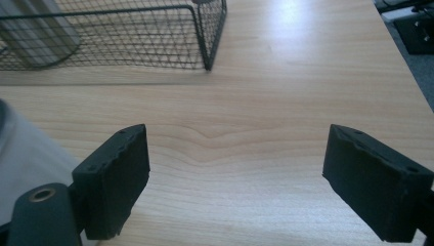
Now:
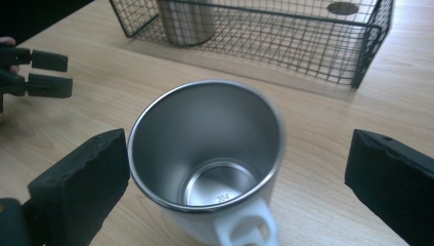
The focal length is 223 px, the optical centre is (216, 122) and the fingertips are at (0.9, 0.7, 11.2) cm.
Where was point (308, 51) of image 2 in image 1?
[162, 44]
